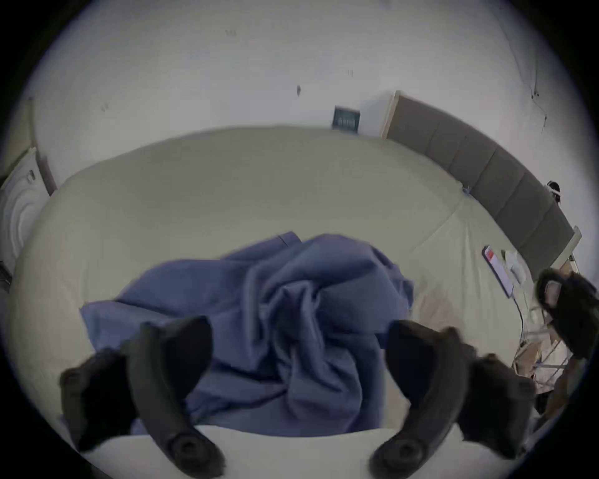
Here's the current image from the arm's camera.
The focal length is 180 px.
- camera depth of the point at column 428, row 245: 26.3 cm
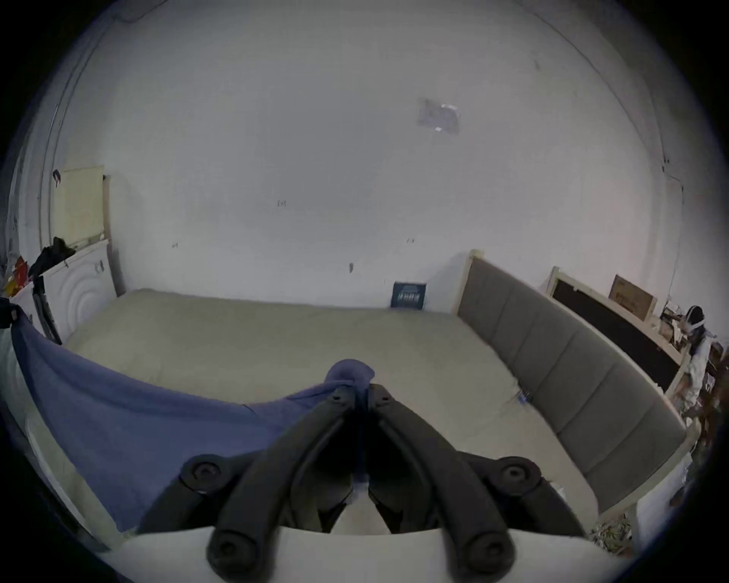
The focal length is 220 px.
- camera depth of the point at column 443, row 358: 71.8 cm
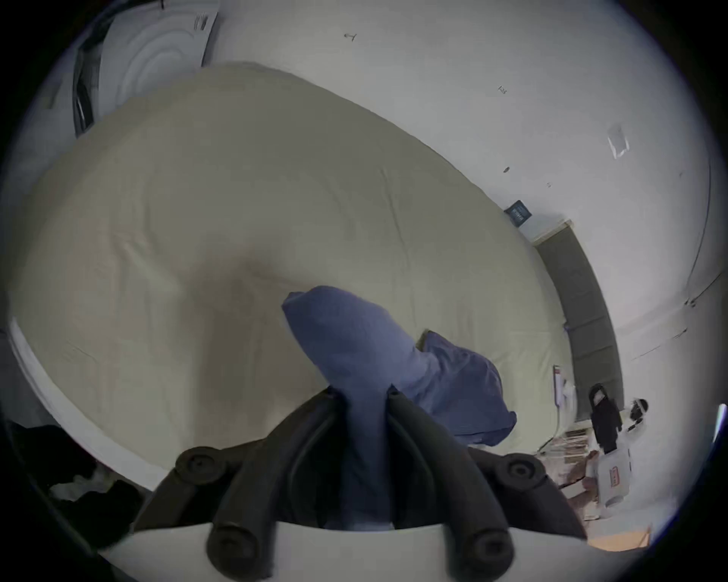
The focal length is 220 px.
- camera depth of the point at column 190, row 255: 18.3 cm
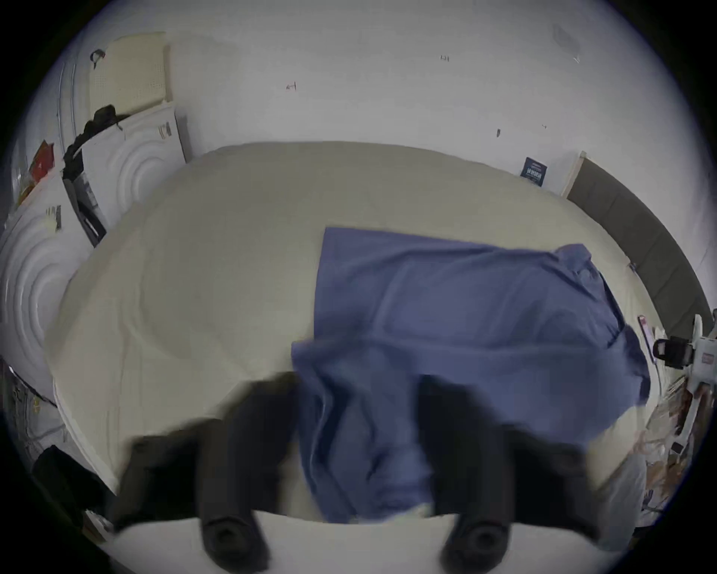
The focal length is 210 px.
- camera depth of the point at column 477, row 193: 48.2 cm
